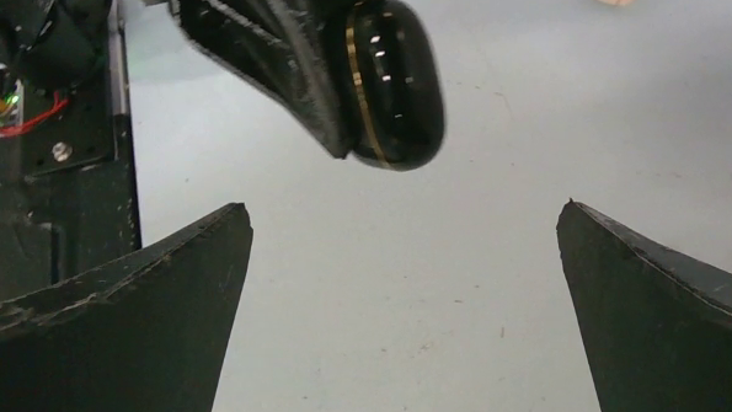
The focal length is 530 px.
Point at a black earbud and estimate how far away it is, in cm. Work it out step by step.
Location: (377, 41)
Edge pixels: (341, 96), (436, 72)
Span in pixels = √((436 − 341)² + (96 − 72)²) = 98 px
Physical span ≈ 2.9 cm
Distance from the camera = focal length × physical span ÷ span in pixels = 530 × 2.9 ÷ 98 = 15.7 cm
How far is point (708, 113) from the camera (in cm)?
44.1
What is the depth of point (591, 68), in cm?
46.0
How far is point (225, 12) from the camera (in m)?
0.173
